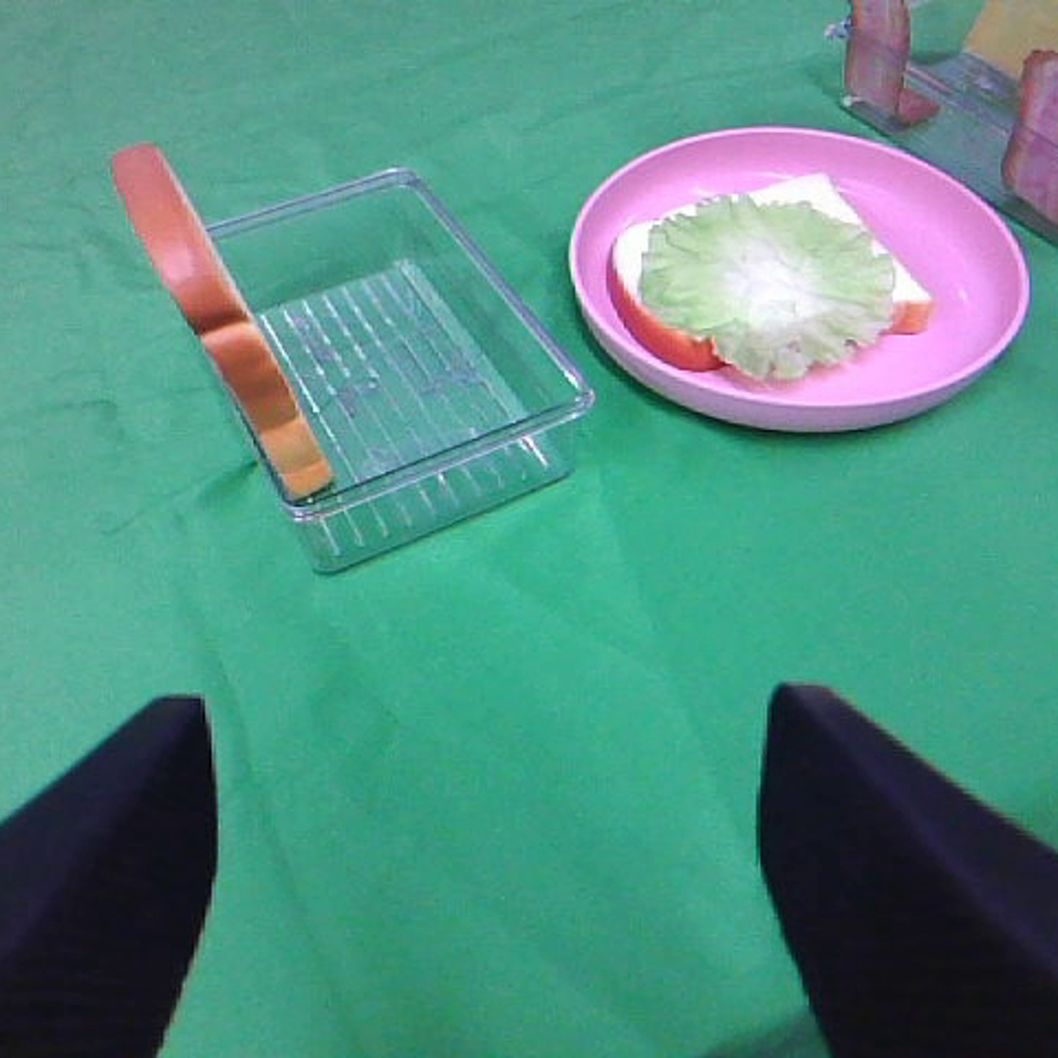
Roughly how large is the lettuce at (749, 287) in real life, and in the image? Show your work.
Actual size ≈ 11.3 cm
Edges: (643, 276), (890, 302)
Apparent size = sqrt((890 - 643)^2 + (302 - 276)^2) = 248 px
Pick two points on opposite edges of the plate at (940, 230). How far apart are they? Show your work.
Actual size ≈ 20.6 cm
Edges: (574, 278), (1028, 278)
Apparent size = 1028 - 574 = 454 px
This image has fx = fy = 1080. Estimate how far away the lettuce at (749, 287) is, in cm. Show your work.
Distance = focal length * actual size / apparent size = 1080 * 11.3 / 248 = 49.2 cm
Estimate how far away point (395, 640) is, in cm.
42.3
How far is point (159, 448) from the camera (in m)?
0.49
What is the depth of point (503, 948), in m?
0.35
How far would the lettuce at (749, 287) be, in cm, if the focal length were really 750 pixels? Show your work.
Distance = focal length * actual size / apparent size = 750 * 11.3 / 248 = 34.2 cm
